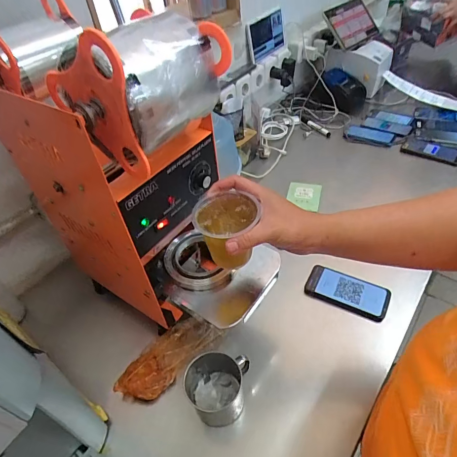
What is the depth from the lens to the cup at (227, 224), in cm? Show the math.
Edges: (230, 189), (229, 270)
Physical size across the line of sight ≈ 11.4 cm
Size in the image = √((230 - 229)² + (270 - 189)²) = 81 px
Focal length ≈ 340 px
Distance = focal length × physical size / size in the image = 340 × 11.4 / 81 = 47.9 cm
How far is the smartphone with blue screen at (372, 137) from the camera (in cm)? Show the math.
Edges: (344, 131), (393, 141)
Physical size across the line of sight ≈ 17.2 cm
Size in the image = √((393 - 344)² + (141 - 131)²) = 50 px
Distance = focal length × physical size / size in the image = 340 × 17.2 / 50 = 117.0 cm
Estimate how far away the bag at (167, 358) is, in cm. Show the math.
Edges: (125, 397), (203, 320)
Physical size across the line of sight ≈ 20.8 cm
Size in the image = √((203 - 125)² + (397 - 320)²) = 110 px
Distance = focal length × physical size / size in the image = 340 × 20.8 / 110 = 64.3 cm
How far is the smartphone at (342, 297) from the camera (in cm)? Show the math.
Edges: (308, 277), (388, 307)
Physical size across the line of sight ≈ 18.3 cm
Size in the image = √((388 - 308)² + (307 - 277)²) = 85 px
Distance = focal length × physical size / size in the image = 340 × 18.3 / 85 = 73.2 cm
